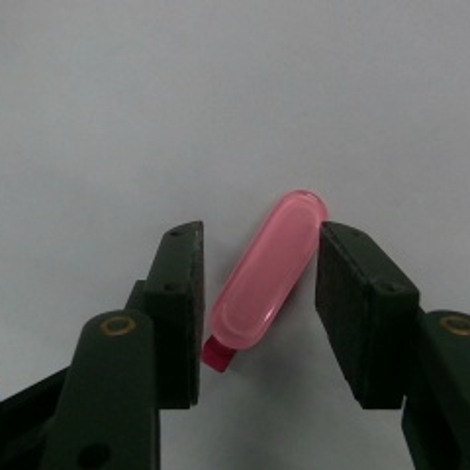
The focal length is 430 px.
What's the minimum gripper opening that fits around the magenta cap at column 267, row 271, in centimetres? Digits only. 1.5
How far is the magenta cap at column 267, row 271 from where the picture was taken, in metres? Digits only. 0.112
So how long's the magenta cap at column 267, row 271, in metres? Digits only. 0.054
